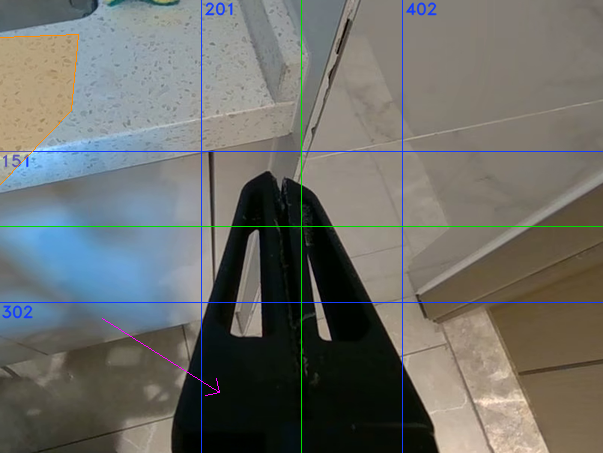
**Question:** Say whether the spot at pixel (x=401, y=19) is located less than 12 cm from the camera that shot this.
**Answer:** no

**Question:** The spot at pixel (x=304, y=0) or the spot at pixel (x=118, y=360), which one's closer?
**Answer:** spot at pixel (x=304, y=0)

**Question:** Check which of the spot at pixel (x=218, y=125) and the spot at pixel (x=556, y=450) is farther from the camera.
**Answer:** spot at pixel (x=556, y=450)

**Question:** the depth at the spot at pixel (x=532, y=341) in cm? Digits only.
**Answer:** 103.5

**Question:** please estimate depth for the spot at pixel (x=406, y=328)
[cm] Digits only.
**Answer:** 107.1

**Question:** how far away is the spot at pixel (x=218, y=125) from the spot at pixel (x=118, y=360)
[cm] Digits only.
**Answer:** 81.2

